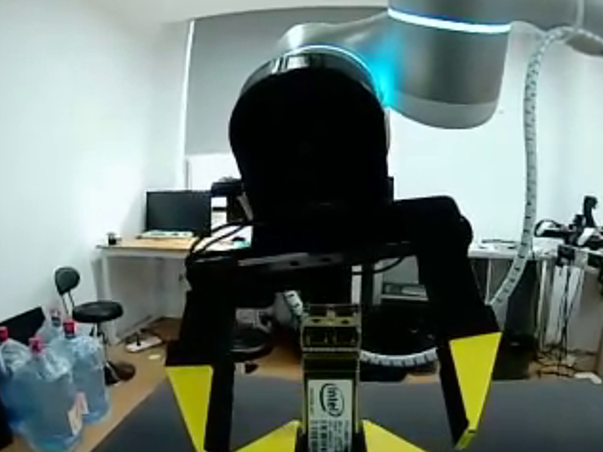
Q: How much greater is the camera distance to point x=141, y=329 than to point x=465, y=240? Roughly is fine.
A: 9 feet
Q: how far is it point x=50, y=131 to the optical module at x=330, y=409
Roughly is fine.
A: 8 feet
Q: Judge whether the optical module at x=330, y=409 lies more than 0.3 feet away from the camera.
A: yes
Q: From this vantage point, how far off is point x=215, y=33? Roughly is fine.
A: 10 feet
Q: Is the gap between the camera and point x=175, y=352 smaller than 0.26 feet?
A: no
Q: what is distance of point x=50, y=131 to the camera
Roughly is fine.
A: 7 feet
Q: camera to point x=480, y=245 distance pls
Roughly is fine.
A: 8 feet
